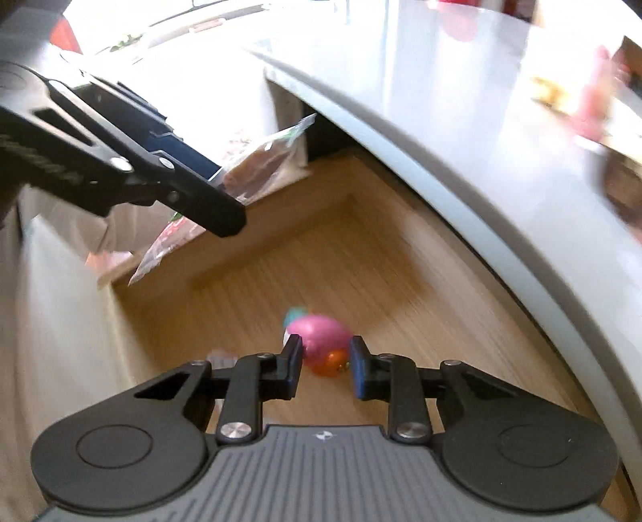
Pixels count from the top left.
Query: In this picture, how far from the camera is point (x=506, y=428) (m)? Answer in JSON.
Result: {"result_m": 0.051}
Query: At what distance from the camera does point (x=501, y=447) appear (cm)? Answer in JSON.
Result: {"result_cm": 4.6}
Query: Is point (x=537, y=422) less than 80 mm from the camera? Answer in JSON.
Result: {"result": true}
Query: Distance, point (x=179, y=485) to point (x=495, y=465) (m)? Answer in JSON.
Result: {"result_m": 0.058}
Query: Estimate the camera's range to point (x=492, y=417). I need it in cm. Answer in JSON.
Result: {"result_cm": 5.5}
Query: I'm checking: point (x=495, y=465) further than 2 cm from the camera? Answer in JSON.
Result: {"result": true}
